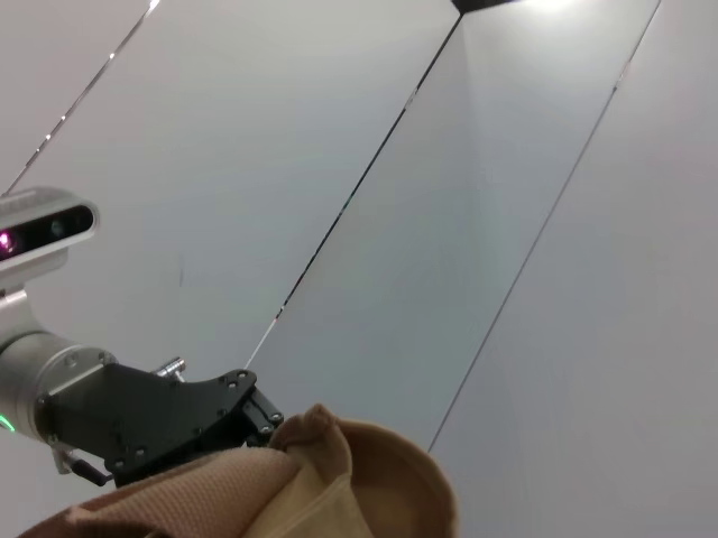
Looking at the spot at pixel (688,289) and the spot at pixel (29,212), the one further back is the spot at pixel (688,289).
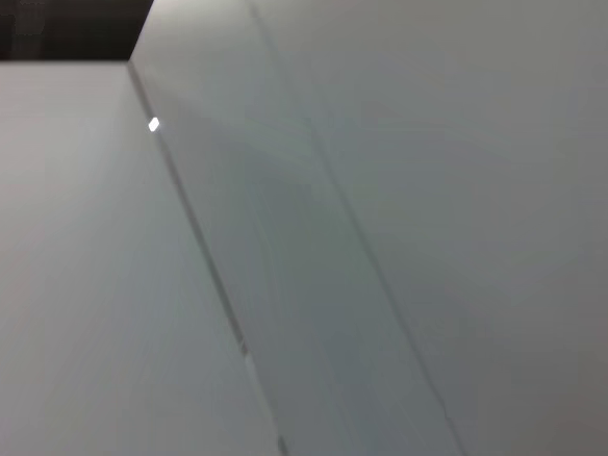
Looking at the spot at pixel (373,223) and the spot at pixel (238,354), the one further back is the spot at pixel (238,354).
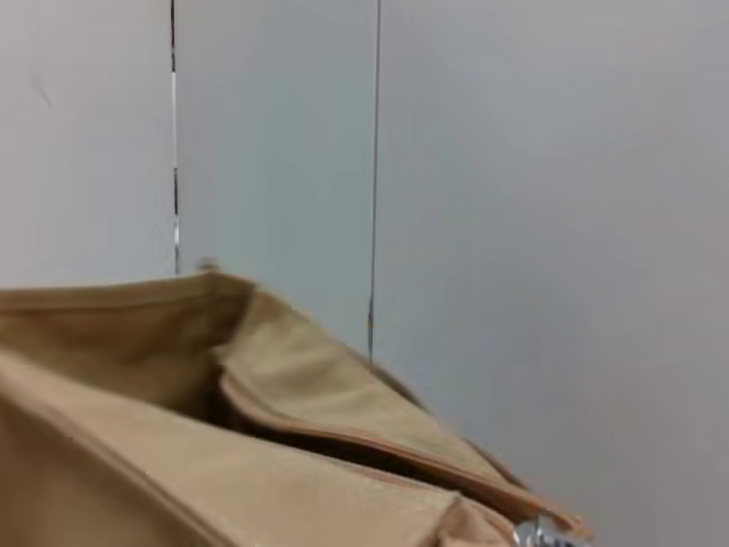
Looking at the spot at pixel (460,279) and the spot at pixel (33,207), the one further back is the spot at pixel (33,207).
